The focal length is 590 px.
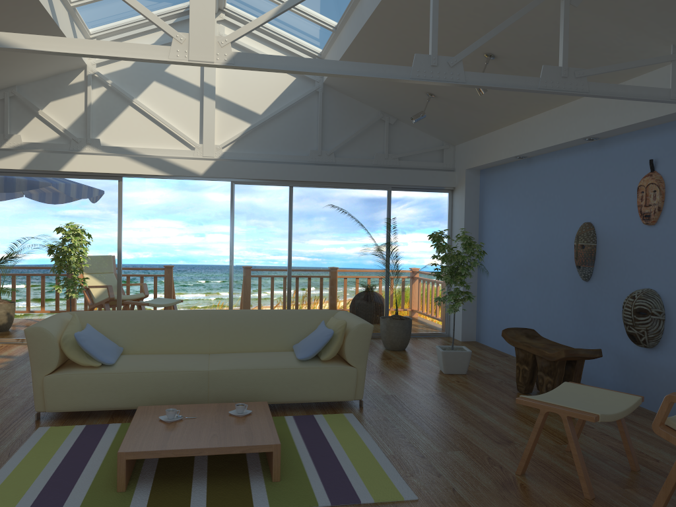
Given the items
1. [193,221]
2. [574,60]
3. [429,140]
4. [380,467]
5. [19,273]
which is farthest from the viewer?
[193,221]

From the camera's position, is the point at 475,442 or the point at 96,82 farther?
the point at 96,82

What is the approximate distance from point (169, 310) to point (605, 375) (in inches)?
148

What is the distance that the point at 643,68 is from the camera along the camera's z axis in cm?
429

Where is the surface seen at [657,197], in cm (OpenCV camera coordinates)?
(242, -42, 443)

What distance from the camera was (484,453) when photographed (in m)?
3.52

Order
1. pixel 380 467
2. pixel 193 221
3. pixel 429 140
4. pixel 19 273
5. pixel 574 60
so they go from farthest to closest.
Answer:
1. pixel 193 221
2. pixel 429 140
3. pixel 19 273
4. pixel 574 60
5. pixel 380 467

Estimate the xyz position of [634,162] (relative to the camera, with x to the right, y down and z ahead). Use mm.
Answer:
(2400, -734, 4735)

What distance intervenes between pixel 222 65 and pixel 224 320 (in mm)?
2277

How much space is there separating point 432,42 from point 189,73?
4384 mm

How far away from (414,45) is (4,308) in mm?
5404

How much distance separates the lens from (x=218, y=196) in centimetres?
1365

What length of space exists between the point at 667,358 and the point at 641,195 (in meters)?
1.26

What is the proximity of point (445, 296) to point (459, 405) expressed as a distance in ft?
4.78

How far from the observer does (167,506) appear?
8.94 ft

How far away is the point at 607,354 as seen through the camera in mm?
5032

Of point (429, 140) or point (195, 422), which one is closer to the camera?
point (195, 422)

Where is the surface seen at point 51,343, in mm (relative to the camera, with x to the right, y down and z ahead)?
(-1934, 609, 3956)

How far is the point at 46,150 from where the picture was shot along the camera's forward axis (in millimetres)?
6728

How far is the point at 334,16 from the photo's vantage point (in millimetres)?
6200

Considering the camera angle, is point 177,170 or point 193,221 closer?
point 177,170

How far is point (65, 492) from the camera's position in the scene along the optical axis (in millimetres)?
2856

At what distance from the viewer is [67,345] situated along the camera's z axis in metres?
4.02
